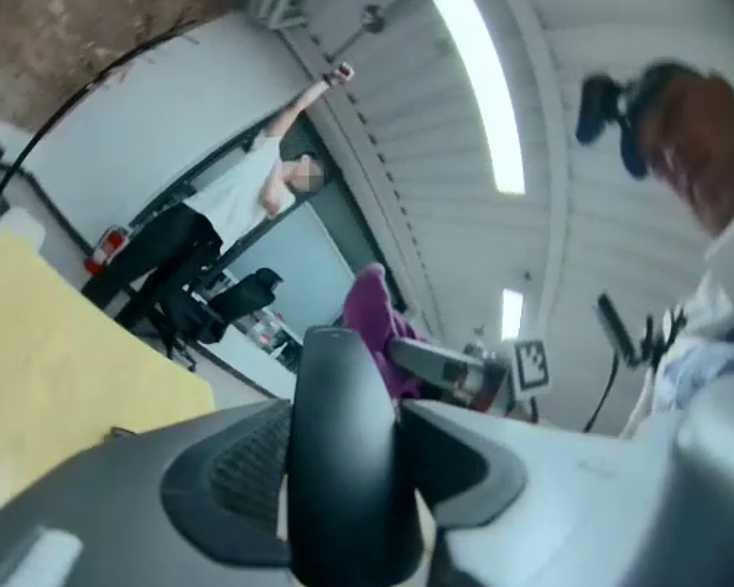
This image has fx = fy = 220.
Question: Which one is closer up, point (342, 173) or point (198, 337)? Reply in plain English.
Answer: That's point (198, 337).

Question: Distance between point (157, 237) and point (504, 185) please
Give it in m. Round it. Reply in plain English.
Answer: Estimated: 1.9m.

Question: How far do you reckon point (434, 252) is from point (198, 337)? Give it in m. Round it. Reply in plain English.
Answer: roughly 2.8m

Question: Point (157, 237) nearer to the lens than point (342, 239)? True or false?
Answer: true

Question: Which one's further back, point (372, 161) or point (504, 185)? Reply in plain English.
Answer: Point (372, 161) is more distant.

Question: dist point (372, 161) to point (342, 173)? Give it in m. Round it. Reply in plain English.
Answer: Looks like 0.5m.

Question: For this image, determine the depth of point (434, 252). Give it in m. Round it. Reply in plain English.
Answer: It's 3.0m away.

